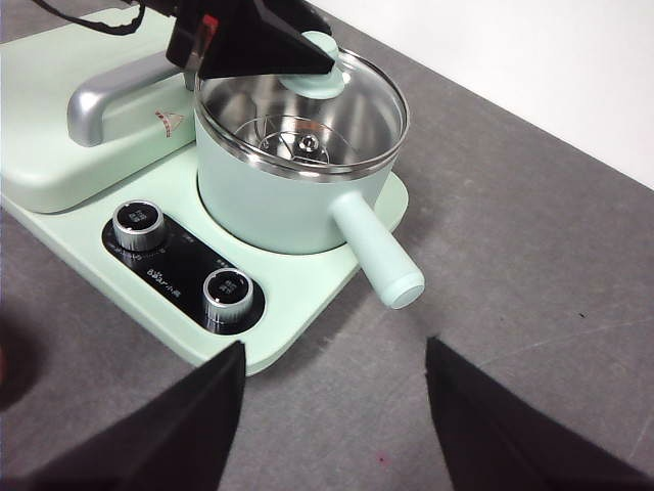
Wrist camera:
If this image were a map with north pointing down, which of the handle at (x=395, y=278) or the lid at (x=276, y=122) would lie further north?
=> the handle
Were the lid swapped with the handle, would the lid move toward the left side of the frame?
=> no
If a sideways scanning beam hits the handle after the lid, is it travelling toward the left or right?
=> right
With a gradient filter shading the lower part of the frame, which of the lid or the handle receives heavier shading?
=> the handle
